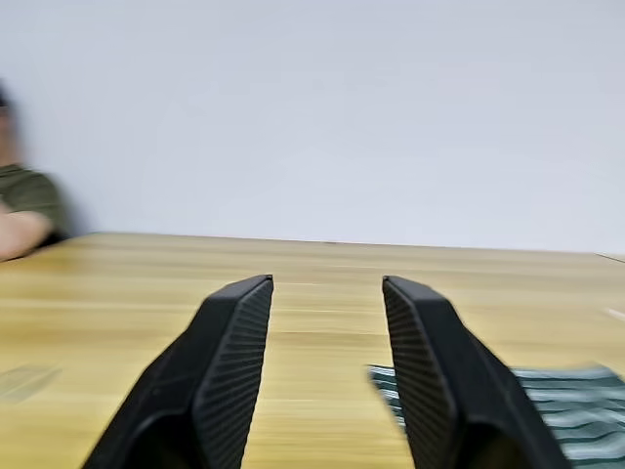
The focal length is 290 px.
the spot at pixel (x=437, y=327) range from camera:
6.5cm.
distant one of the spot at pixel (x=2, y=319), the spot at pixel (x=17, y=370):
The spot at pixel (x=2, y=319).
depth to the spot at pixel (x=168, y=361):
5.9cm.
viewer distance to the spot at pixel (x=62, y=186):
79.1cm.
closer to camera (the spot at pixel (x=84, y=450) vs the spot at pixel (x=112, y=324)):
The spot at pixel (x=84, y=450).
